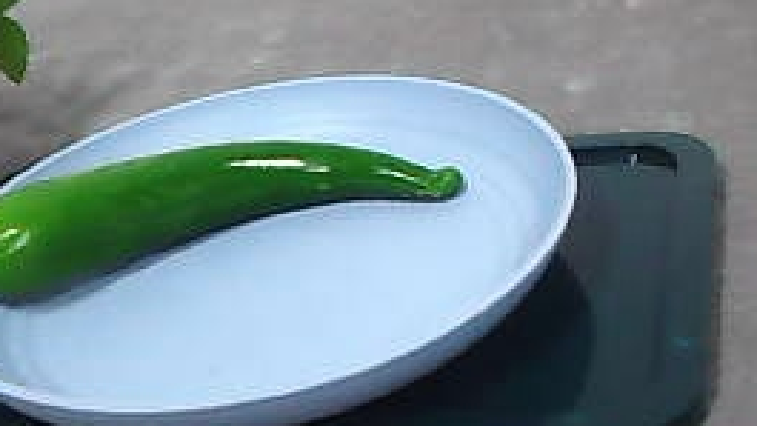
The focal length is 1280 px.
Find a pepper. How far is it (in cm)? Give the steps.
Pixel: (181, 204)
Edge pixels: (165, 153), (187, 245)
Span in pixels = sqrt((187 - 165)**2 + (245 - 153)**2) = 95 px
Physical span ~ 3.1 cm
Depth = focal length * physical span / span in pixels = 1280 * 3.1 / 95 = 41.8 cm
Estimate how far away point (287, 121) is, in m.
0.464
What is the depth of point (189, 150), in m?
0.429
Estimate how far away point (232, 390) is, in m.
0.358
